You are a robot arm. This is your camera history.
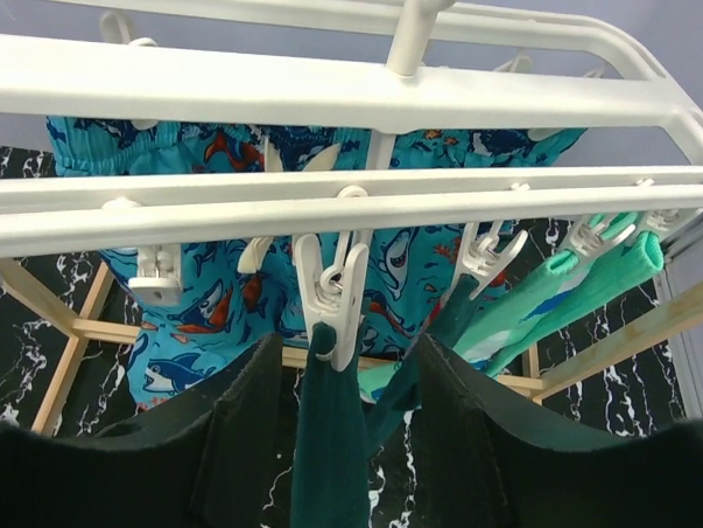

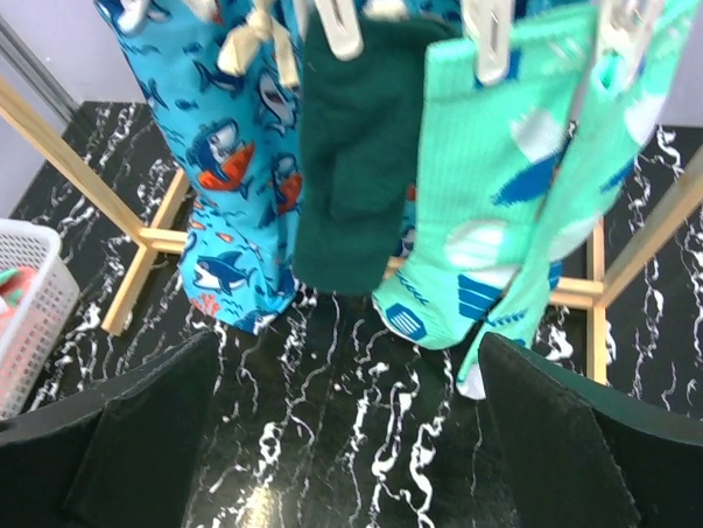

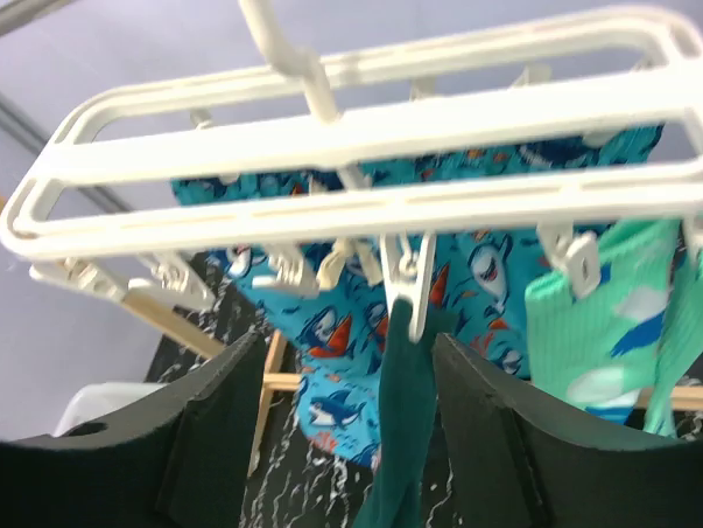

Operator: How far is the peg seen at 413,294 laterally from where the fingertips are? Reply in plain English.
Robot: About 31 millimeters right.
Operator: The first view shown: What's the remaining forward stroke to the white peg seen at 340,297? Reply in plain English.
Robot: 38 millimeters in the pointing direction.
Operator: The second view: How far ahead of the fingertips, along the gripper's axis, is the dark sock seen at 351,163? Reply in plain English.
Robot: Around 152 millimeters to go.
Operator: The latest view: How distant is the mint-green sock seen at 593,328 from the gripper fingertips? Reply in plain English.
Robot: 183 millimeters, roughly.
